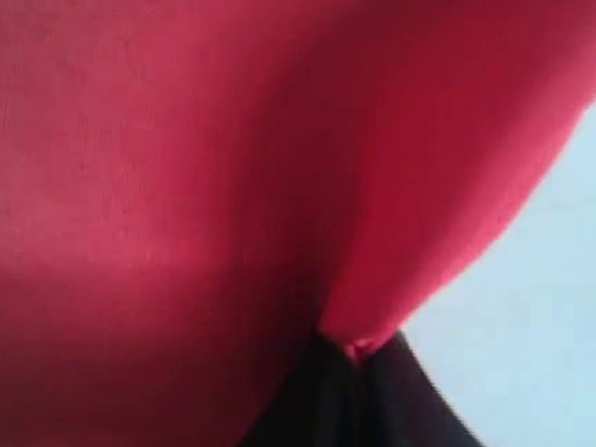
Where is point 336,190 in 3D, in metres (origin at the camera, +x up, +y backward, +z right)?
(0.006, -0.117, 0.007)

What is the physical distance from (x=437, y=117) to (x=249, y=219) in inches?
1.44

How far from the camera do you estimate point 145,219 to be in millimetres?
108

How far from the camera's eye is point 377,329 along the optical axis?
115 millimetres

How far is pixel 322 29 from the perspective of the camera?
0.330 feet

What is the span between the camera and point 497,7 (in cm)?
10.8

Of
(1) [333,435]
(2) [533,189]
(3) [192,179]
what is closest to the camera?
(1) [333,435]

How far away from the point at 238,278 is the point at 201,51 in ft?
0.136

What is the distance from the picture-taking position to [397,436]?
0.271 ft

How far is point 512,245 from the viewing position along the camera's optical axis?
14.9 centimetres

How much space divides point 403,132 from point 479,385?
88 millimetres

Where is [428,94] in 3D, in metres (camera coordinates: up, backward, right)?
(0.022, -0.113, 0.022)

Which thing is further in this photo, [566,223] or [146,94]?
[566,223]

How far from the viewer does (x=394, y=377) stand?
0.319 feet

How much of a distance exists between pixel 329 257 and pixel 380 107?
1.14 inches

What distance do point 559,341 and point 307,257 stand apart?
92mm

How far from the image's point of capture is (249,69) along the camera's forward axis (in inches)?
3.94

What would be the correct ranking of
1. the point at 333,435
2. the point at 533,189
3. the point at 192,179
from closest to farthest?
1. the point at 333,435
2. the point at 192,179
3. the point at 533,189

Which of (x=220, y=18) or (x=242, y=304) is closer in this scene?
(x=220, y=18)

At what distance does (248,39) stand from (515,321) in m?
0.104

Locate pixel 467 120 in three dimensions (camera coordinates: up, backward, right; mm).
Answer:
(18, -116, 30)

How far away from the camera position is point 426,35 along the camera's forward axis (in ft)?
0.352

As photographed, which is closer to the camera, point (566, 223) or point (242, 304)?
point (242, 304)
